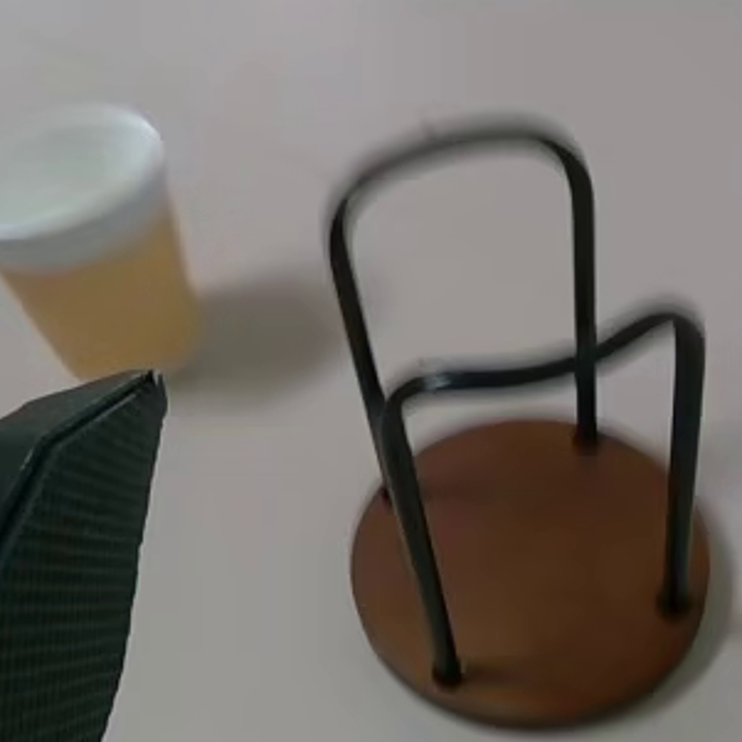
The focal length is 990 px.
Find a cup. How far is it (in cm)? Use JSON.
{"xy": [117, 242], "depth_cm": 33.6}
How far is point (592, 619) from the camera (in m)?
0.26
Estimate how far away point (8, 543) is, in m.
0.07
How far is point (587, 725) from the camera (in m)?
0.25
